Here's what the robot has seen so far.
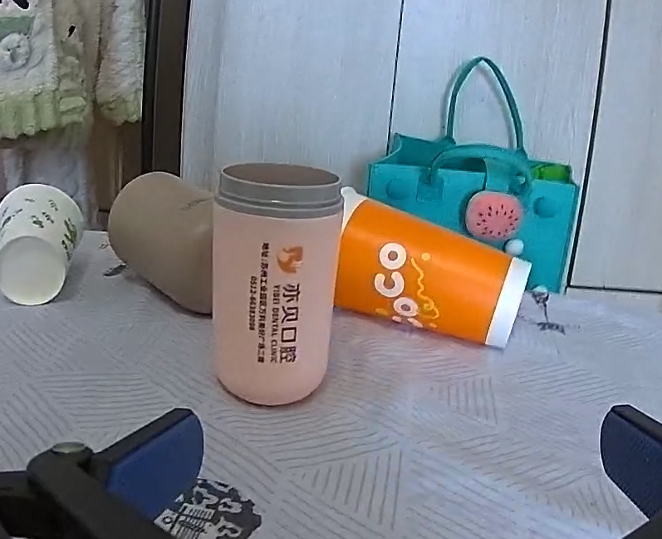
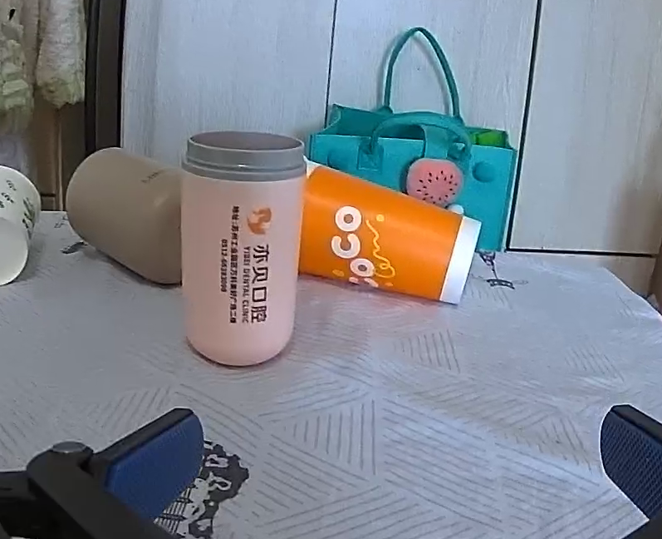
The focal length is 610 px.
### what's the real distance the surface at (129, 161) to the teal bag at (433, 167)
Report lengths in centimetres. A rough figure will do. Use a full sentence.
Measured point to point, the surface at (129, 161) and the teal bag at (433, 167) are 50 cm apart.

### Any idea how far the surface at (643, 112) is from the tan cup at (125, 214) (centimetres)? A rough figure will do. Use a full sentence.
The estimated distance from the tan cup at (125, 214) to the surface at (643, 112) is 100 cm.

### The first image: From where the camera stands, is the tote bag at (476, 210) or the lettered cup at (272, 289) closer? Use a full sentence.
Depth-wise, of the tote bag at (476, 210) and the lettered cup at (272, 289), the nearer is the lettered cup.

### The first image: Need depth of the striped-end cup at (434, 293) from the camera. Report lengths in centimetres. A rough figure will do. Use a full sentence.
Seen from the camera, the striped-end cup at (434, 293) lies at a depth of 37 cm.

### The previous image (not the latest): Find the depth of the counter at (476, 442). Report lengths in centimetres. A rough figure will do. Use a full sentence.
Measured from the camera, the counter at (476, 442) is 28 cm away.

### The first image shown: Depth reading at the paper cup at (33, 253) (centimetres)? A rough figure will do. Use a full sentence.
The distance from the camera to the paper cup at (33, 253) is 38 cm.

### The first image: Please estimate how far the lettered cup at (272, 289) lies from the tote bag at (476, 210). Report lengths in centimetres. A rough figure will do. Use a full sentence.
The distance from the lettered cup at (272, 289) to the tote bag at (476, 210) is 57 cm.

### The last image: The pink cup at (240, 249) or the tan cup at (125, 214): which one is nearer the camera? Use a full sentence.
The nearer to the camera, of the pink cup at (240, 249) and the tan cup at (125, 214), is the pink cup.

